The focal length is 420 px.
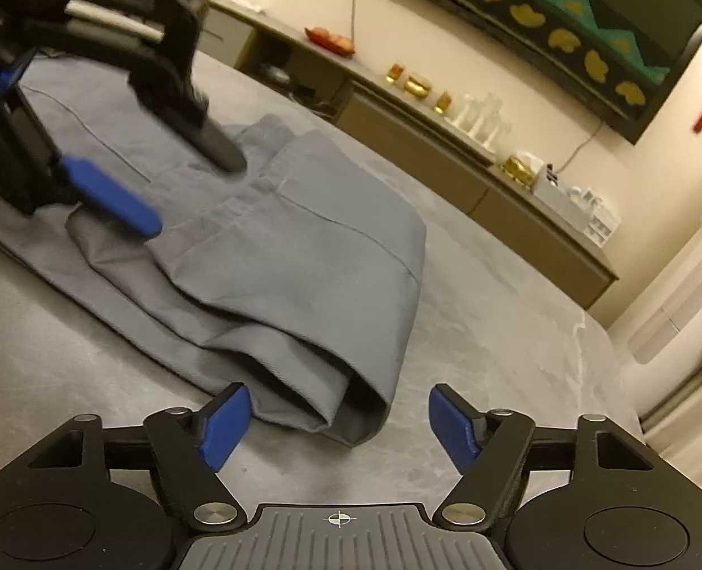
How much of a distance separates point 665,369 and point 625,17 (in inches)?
54.83

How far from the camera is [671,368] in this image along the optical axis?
1309mm

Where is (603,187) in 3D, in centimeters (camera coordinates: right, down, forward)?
(107.0, -42.7, 151.8)

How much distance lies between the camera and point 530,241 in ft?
4.616

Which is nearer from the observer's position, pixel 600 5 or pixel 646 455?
pixel 646 455

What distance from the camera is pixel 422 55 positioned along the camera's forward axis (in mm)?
1541

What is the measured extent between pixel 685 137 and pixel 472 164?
1016 mm

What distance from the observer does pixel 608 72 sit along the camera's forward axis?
1.234 meters

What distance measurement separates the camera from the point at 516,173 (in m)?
1.534

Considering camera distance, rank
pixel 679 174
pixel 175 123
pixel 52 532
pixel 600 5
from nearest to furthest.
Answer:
pixel 52 532 → pixel 175 123 → pixel 600 5 → pixel 679 174

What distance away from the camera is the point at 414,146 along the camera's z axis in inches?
54.18

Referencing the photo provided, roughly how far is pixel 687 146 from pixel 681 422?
116.6cm

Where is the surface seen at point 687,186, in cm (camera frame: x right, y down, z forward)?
(145.7, -44.9, 134.9)

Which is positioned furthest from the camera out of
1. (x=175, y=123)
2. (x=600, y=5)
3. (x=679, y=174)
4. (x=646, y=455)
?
(x=679, y=174)

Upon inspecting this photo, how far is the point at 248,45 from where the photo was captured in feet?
4.651

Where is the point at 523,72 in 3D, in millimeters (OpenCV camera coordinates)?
(696, -866, 1439)

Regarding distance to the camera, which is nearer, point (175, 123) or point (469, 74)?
point (175, 123)

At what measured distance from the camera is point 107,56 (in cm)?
12.9

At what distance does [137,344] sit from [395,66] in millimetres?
1704

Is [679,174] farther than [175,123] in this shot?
Yes

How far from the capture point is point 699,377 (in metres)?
1.277

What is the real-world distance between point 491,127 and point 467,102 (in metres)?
0.129

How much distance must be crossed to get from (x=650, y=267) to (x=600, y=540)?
6.637 feet
